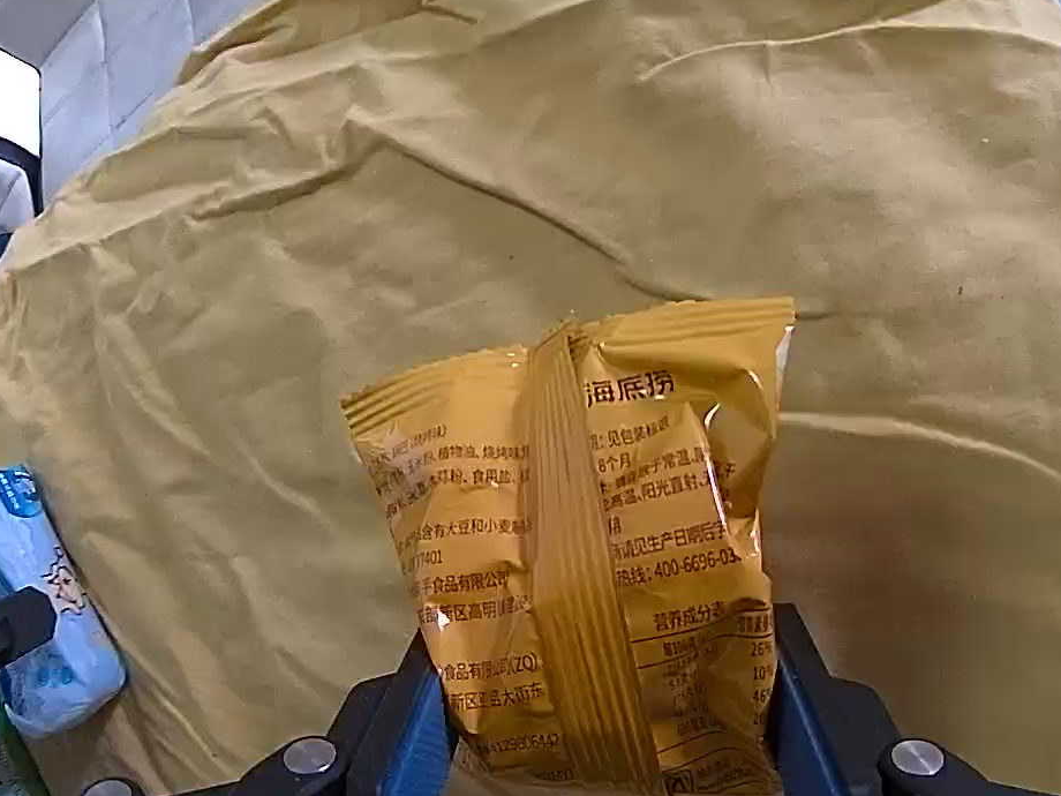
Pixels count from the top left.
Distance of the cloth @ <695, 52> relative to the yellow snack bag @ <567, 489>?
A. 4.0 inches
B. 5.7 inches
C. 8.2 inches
A.

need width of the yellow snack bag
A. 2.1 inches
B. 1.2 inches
A.

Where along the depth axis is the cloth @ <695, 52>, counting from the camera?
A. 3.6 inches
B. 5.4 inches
B.

